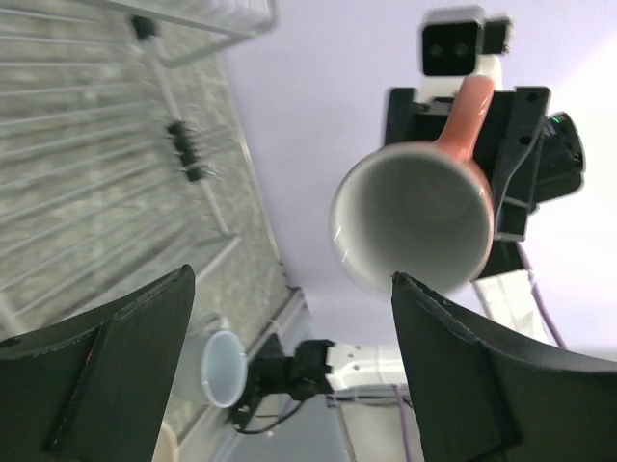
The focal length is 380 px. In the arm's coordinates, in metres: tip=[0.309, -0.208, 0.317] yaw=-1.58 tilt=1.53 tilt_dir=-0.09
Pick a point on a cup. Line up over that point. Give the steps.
Cup: at (222, 346)
Spot straight below the gripper: left of the image
Error right in the image ≈ 0.260 m
Error up in the image ≈ 0.076 m
Image right, in the arm's axes = (cos(yaw), sin(yaw)) = (cos(-1.58), sin(-1.58)) = (-0.009, -1.000)
Image up, in the arm's axes = (-sin(yaw), cos(yaw)) = (1.000, -0.009)
Move = error right × image right + error up × image up = 0.260 × (-0.009, -1.000) + 0.076 × (1.000, -0.009) = (0.074, -0.261) m
New position = tip + move = (0.309, -0.208) + (0.074, -0.261) = (0.383, -0.469) m
Distance to move = √(0.074² + (-0.261)²) = 0.271 m
Already lined up (within 0.02 m)? 0.271 ≥ 0.02, so no
